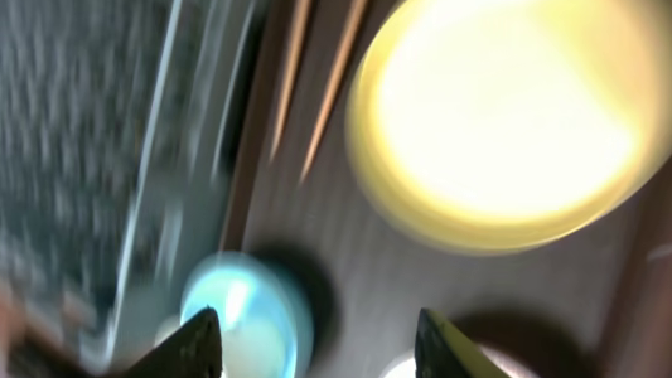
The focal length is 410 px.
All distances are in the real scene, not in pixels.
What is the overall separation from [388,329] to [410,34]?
21.6cm

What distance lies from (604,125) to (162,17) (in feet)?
1.33

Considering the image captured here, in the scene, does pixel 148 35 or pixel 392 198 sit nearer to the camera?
pixel 392 198

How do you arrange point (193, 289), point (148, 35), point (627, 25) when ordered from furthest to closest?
point (148, 35), point (193, 289), point (627, 25)

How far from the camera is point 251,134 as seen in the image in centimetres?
36.2

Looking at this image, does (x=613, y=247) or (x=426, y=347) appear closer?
(x=426, y=347)

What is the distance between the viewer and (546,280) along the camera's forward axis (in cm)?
26.1

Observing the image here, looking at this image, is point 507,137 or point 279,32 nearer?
point 507,137

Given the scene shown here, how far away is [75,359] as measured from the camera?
1.612 feet

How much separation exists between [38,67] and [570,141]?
0.61 m

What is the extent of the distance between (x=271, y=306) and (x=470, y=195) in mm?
167

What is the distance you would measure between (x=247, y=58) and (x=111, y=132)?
20.9 centimetres

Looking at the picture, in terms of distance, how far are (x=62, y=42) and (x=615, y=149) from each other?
0.59 meters

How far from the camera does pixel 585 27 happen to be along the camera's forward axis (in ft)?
0.82

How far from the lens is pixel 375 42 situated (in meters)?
0.30

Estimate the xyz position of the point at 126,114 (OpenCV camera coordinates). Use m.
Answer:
(-0.231, -0.083, 0.437)

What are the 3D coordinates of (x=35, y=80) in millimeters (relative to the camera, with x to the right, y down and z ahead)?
(-399, -145, 518)

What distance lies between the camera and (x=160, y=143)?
0.988 feet

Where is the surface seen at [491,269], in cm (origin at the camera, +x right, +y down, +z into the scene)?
(10.2, 5.3, 27.5)

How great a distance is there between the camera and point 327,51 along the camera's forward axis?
33.8 centimetres

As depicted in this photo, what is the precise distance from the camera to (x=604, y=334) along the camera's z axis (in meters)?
0.24

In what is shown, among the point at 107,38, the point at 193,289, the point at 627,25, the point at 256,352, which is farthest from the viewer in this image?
the point at 107,38

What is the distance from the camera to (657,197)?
23.7cm
